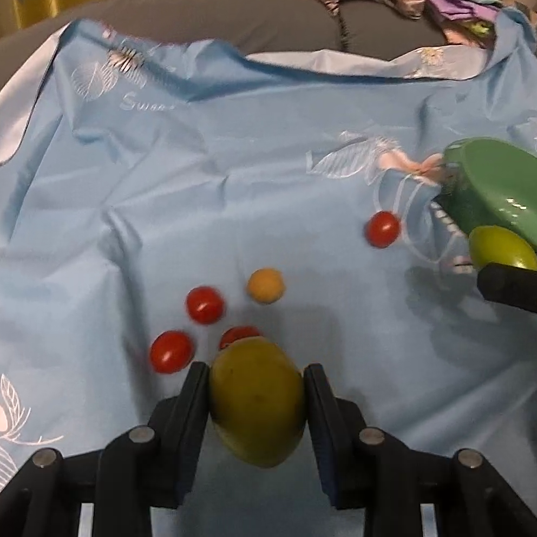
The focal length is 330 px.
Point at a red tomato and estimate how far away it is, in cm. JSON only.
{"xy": [171, 352], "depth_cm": 19.9}
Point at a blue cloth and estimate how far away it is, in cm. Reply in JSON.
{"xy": [162, 171], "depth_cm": 29.8}
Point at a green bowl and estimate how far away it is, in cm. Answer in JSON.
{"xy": [496, 183], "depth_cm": 30.7}
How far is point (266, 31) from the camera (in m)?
0.441
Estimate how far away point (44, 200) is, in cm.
30.4
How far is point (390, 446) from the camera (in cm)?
7.1
